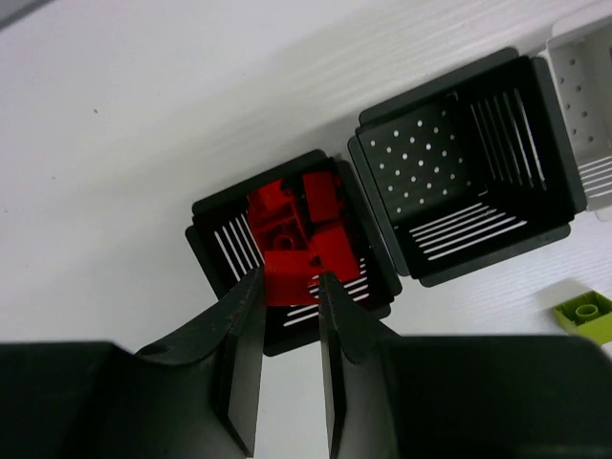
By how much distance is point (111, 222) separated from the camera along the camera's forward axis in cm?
29.9

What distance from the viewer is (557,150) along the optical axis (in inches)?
6.19

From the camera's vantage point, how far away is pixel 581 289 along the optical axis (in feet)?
0.89

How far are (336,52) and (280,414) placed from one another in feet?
0.95

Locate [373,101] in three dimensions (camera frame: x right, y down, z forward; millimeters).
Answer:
(44, -89, 259)

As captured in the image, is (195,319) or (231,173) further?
(231,173)

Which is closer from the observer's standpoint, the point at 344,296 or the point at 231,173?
the point at 344,296

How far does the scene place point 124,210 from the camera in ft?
0.97

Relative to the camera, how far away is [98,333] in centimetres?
32.2

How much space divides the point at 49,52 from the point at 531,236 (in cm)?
33.9

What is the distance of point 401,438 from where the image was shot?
3.2 centimetres

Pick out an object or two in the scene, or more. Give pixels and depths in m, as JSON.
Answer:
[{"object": "red brick", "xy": [287, 263], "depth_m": 0.146}]

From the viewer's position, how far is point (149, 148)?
282 millimetres

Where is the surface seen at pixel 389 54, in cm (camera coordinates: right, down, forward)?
(5.4, -11.8, 25.1)

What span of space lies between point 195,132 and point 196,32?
68 mm

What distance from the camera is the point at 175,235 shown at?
29.5 centimetres

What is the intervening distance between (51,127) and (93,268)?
11.5 cm

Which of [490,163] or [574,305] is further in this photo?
[574,305]
